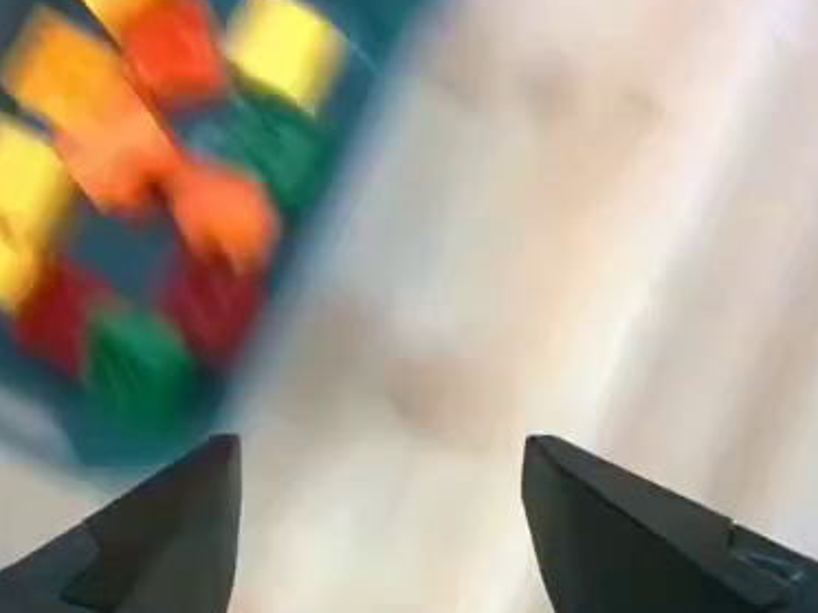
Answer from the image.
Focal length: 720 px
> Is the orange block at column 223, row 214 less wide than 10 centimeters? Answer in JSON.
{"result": true}
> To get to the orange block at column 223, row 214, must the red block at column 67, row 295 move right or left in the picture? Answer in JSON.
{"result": "right"}
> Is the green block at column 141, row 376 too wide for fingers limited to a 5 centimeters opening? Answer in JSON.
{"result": false}
